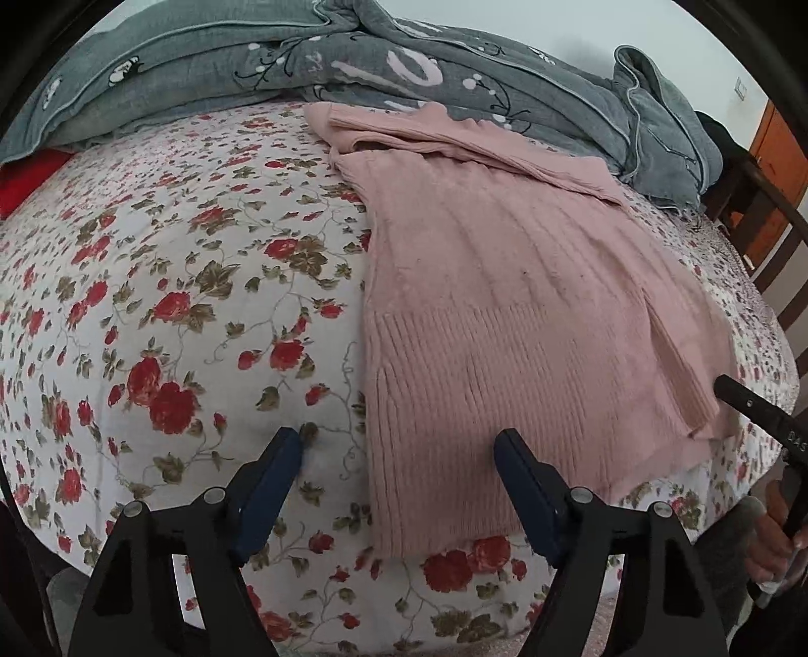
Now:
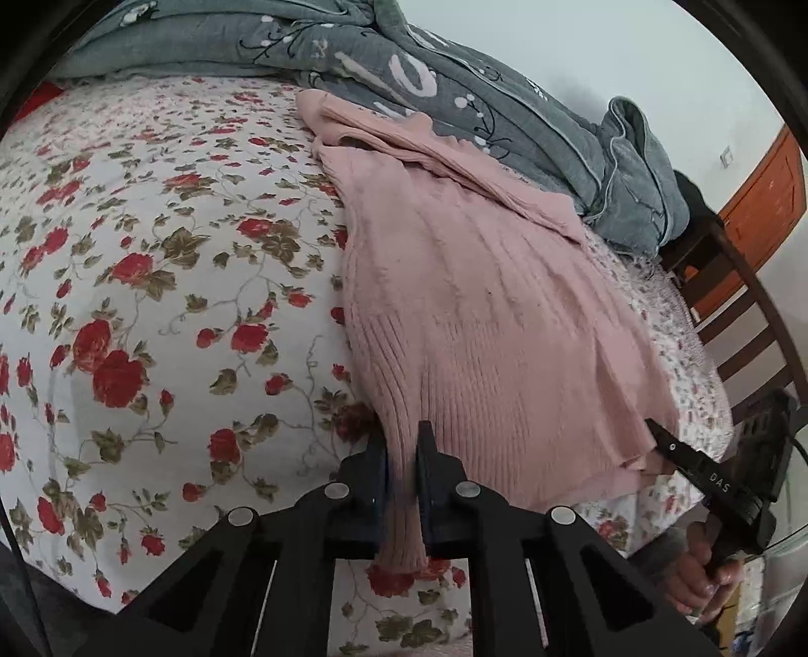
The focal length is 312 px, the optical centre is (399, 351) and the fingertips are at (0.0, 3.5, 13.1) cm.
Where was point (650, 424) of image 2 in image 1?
[720, 384]
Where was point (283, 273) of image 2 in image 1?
[313, 287]
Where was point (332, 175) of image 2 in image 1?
[351, 181]
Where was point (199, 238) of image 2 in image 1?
[230, 268]
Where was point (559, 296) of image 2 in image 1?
[603, 264]
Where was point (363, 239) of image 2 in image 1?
[384, 241]
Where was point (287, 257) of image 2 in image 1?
[315, 271]
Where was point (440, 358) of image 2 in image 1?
[480, 347]
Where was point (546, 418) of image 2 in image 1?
[601, 394]
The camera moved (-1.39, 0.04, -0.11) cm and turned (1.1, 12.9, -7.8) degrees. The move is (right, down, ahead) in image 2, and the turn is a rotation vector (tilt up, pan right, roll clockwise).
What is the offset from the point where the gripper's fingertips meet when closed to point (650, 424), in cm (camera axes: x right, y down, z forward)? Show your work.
Match in image 1: (720, 384)
Lens distortion: too large to triangulate
Depth ~ 19.2 cm
Right of the camera ~ 21.0 cm
Down from the camera ~ 6.0 cm
From the fingertips = (right, down, depth) - fingertips = (21.0, 6.0, 19.2) - (0.0, 3.5, 13.1) = (21.0, 2.5, 6.1) cm
Would closing now pinch that exact spot? no
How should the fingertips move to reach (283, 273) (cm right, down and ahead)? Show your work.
Match in image 1: (313, 287)
Lens distortion: too large to triangulate
Depth ~ 12.7 cm
Right of the camera ~ -5.1 cm
Down from the camera ~ -3.4 cm
From the fingertips = (right, down, depth) - fingertips = (-5.1, -3.4, 12.7) - (0.0, 3.5, 13.1) = (-5.1, -6.9, -0.4) cm
Would closing now pinch that exact spot? no
